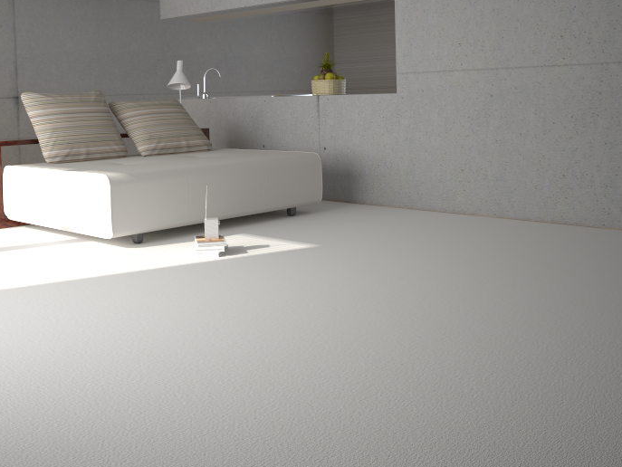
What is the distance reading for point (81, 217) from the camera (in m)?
5.62

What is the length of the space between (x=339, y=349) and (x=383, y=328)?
0.34 meters

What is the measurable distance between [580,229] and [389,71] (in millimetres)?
6655

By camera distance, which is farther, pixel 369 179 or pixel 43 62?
pixel 43 62

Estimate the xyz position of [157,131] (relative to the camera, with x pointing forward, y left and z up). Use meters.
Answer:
(7.09, 1.38, 0.91)

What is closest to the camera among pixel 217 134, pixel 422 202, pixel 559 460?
pixel 559 460

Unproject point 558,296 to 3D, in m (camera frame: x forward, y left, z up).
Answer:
(4.06, -1.21, -0.30)

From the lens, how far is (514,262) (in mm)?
4836

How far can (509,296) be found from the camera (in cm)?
408

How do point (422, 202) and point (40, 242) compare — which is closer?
point (40, 242)

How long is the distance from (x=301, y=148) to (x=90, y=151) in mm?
2171

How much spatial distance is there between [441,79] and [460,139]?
1.75ft

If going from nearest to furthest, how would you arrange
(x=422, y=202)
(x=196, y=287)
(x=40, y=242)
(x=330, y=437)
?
(x=330, y=437) < (x=196, y=287) < (x=40, y=242) < (x=422, y=202)

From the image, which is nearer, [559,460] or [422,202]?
[559,460]

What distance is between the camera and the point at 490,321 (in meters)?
3.66

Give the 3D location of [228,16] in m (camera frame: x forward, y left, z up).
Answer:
(9.06, 0.96, 2.51)

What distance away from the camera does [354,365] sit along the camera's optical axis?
3124 mm

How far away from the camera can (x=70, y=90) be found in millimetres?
9393

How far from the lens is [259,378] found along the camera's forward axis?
2996mm

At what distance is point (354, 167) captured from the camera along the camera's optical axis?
24.4 ft

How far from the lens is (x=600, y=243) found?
17.5 feet

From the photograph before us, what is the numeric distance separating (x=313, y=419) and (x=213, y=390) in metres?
0.44

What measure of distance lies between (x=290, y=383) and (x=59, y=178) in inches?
137
